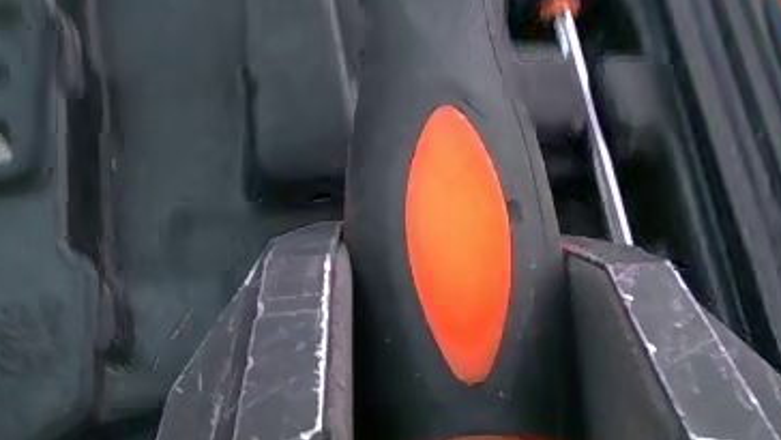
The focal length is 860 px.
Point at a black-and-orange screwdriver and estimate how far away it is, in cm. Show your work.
Pixel: (440, 200)
Endpoints: (354, 134), (527, 123)
Apparent size = √((527 − 354)² + (134 − 123)²) = 173 px
Real size ≈ 1.9 cm
Depth = focal length × real size / apparent size = 860 × 1.9 / 173 = 9.4 cm
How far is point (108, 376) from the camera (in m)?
0.138
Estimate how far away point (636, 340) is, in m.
0.071
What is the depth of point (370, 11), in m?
0.105
